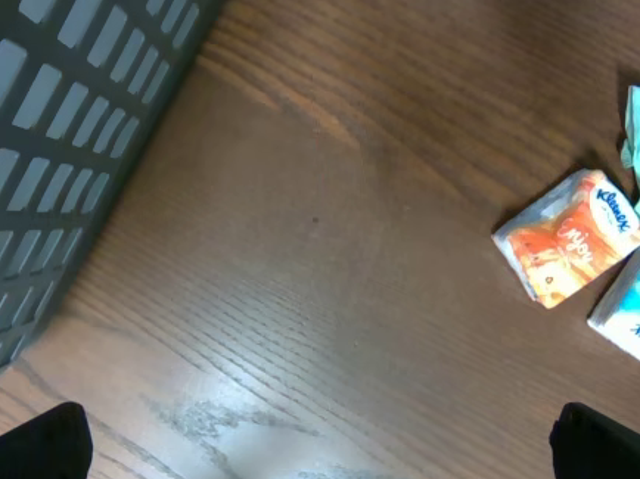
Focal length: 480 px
Please estimate the fingertips' distance from the orange pack. In centimetres, please.
=> 23.9 centimetres
